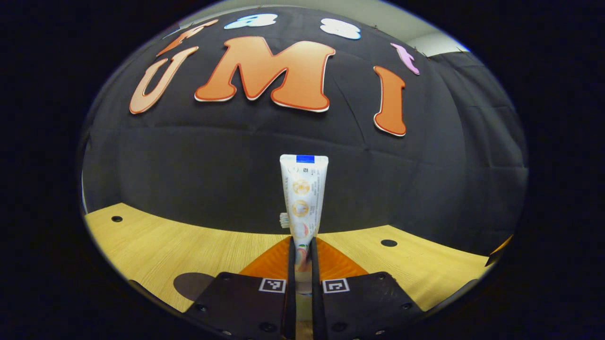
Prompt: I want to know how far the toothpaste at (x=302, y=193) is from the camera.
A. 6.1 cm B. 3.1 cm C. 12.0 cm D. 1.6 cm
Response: C.

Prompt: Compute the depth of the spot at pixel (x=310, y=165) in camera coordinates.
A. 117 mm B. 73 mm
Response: A.

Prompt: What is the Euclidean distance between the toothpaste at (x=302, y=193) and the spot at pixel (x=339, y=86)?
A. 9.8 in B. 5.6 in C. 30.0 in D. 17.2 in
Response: D.

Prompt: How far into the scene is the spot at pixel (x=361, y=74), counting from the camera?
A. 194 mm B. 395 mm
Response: B.

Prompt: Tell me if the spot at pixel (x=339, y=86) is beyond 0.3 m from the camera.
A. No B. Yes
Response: B.

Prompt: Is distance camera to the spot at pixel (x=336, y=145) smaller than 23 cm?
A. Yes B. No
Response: B.

